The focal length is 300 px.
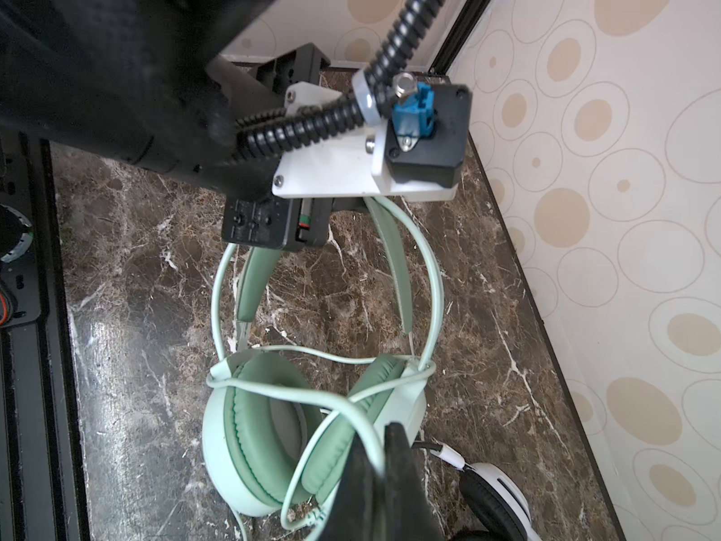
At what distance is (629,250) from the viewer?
0.454 meters

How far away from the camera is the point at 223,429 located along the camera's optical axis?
0.672 ft

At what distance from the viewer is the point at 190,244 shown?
43.7 cm

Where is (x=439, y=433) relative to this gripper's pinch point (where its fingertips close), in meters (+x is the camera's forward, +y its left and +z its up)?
(0.375, -0.120, -0.188)

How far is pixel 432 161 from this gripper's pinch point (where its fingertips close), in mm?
93

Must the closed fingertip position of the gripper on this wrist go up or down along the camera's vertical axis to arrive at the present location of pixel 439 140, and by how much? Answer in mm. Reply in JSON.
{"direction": "up", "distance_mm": 95}

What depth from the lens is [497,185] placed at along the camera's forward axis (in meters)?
0.656

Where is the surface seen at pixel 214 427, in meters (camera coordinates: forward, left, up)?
(0.209, 0.095, -0.097)

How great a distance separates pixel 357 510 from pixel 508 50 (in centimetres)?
74.0

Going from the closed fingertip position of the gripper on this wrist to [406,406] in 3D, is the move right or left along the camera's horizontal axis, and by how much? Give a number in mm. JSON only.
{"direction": "right", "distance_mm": 26}

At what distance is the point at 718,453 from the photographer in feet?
1.317

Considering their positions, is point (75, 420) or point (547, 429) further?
point (547, 429)

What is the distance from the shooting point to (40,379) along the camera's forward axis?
0.357m

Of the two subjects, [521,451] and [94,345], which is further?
[521,451]

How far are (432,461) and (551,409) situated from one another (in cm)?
25.9

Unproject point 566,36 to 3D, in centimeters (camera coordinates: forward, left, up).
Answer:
(47.5, -34.2, 36.3)

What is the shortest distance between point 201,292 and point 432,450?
373 millimetres

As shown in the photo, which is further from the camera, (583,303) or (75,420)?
(583,303)

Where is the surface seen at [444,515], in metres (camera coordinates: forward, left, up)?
(0.440, -0.124, -0.334)

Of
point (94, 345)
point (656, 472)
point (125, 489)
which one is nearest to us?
point (125, 489)

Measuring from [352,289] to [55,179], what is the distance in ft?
1.341

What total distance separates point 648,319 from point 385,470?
0.584 metres

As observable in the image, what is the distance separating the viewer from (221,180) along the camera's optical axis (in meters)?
0.148

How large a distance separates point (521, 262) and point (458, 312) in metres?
0.221

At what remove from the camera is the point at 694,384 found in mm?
413

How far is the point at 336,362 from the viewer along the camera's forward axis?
0.452 m

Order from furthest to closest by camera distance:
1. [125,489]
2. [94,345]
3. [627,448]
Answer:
1. [627,448]
2. [94,345]
3. [125,489]
